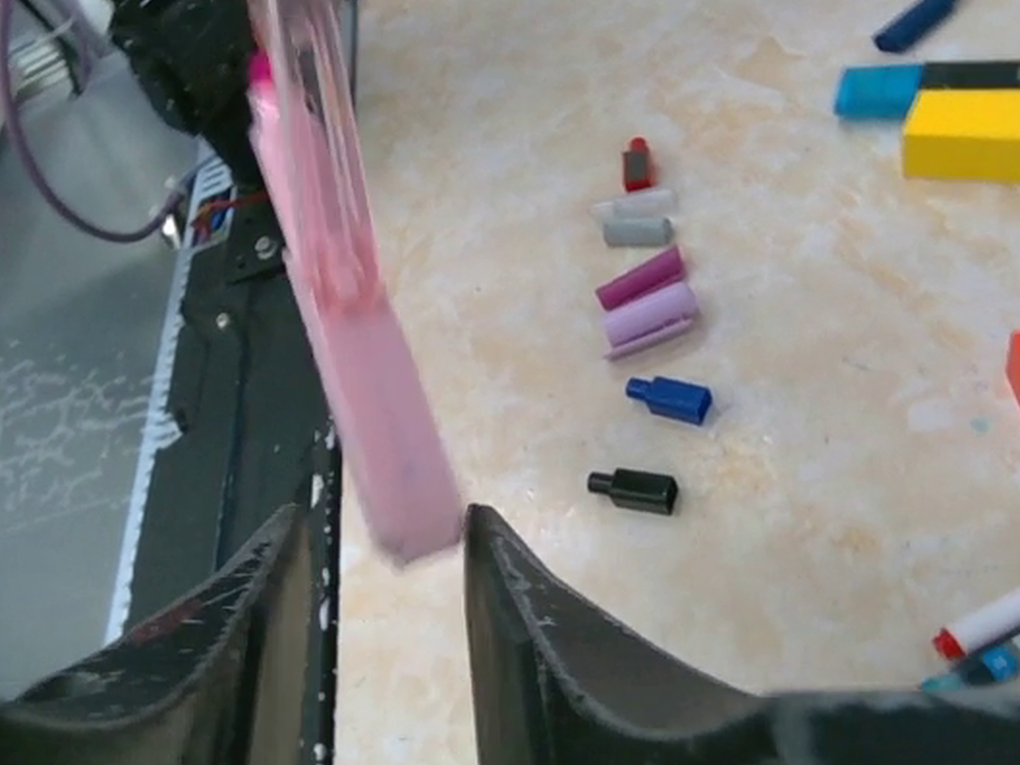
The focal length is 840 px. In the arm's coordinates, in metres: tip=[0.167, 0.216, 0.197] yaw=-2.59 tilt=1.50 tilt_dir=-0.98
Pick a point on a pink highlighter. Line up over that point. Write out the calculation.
Pink highlighter: at (306, 143)
Where the gripper would land: (622, 757)
Gap right in the picture ≈ 0.015 m (measured parallel to the ground, though from here the point appears left of the landing spot)
Gap up in the picture ≈ 0.028 m
Picture right, in the arm's axes = (cos(yaw), sin(yaw)) = (cos(-2.59), sin(-2.59)) = (-0.852, -0.524)
Picture up, in the arm's axes = (-sin(yaw), cos(yaw)) = (0.524, -0.852)
Move = gap right × picture right + gap up × picture up = 0.015 × (-0.852, -0.524) + 0.028 × (0.524, -0.852) = (0.002, -0.032) m
New position = tip + move = (0.167, 0.216) + (0.002, -0.032) = (0.169, 0.184) m
Length of the move = √(0.002² + (-0.032)²) = 0.032 m
Lined up to begin with (within 0.02 m)? 0.032 ≥ 0.02, so no
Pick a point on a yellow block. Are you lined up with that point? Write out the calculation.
Yellow block: at (976, 134)
Where the gripper would land: (622, 757)
Gap right in the picture ≈ 0.177 m
Gap up in the picture ≈ 0.204 m
Picture right, in the arm's axes = (cos(yaw), sin(yaw)) = (cos(-2.59), sin(-2.59)) = (-0.852, -0.524)
Picture up, in the arm's axes = (-sin(yaw), cos(yaw)) = (0.524, -0.852)
Move = gap right × picture right + gap up × picture up = 0.177 × (-0.852, -0.524) + 0.204 × (0.524, -0.852) = (-0.044, -0.267) m
New position = tip + move = (0.167, 0.216) + (-0.044, -0.267) = (0.123, -0.051) m
Length of the move = √((-0.044)² + (-0.267)²) = 0.271 m
Lined up (within 0.02 m)? 0.271 ≥ 0.02, so no
